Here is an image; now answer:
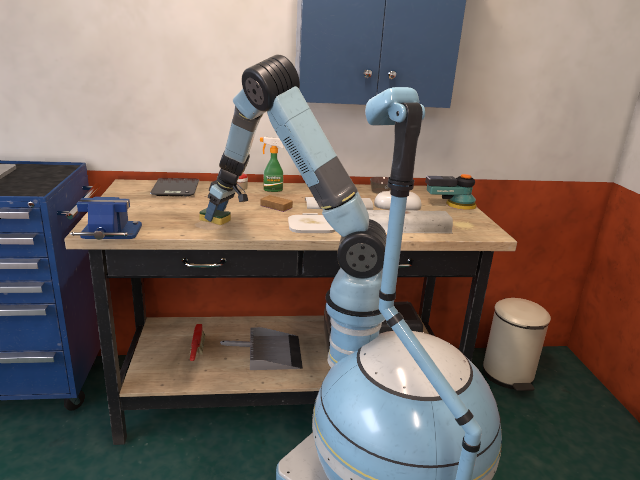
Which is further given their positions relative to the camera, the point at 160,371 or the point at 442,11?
the point at 160,371

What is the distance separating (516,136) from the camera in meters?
2.347

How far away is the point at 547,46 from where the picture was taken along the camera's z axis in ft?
7.235

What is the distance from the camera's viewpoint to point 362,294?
1.400 meters

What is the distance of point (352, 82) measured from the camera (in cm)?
195.7

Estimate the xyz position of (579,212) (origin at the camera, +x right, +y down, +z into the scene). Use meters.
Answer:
(1.268, -0.134, 2.538)

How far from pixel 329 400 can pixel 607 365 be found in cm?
177.9

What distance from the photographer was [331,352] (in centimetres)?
154.0

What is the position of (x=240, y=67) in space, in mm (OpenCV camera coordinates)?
(-321, -697, 2098)

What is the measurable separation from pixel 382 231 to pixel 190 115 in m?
1.120

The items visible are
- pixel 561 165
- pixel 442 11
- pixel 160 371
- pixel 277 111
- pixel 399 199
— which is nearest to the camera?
pixel 399 199

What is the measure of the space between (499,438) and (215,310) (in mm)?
1514

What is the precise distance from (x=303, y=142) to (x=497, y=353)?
1658 mm

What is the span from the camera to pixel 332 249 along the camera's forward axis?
5.708ft

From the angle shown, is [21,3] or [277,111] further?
[21,3]

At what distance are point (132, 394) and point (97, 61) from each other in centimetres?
129.0

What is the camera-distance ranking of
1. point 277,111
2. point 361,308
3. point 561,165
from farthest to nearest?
point 561,165
point 361,308
point 277,111

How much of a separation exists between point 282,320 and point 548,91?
1.584 meters

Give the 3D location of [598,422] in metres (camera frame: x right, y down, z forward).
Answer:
(1.235, 0.809, 2.303)

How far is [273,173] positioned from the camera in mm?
2137

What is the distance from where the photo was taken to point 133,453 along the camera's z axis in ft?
6.546

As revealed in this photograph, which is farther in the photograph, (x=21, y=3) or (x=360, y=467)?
(x=21, y=3)

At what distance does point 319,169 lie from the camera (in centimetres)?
132.2
